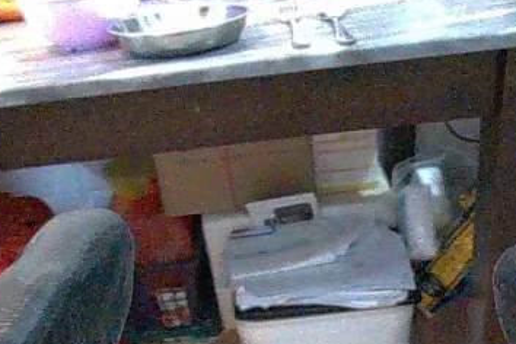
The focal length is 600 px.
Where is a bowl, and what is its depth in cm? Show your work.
Location: (209, 32)
Edges: (116, 35), (243, 23)
Apparent size = sqrt((243 - 116)^2 + (35 - 23)^2) = 128 px
Physical size: about 13.1 cm
Depth = focal length * physical size / apparent size = 600 * 13.1 / 128 = 61.4 cm
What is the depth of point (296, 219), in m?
1.16
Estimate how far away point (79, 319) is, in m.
0.08
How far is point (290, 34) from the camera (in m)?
0.65
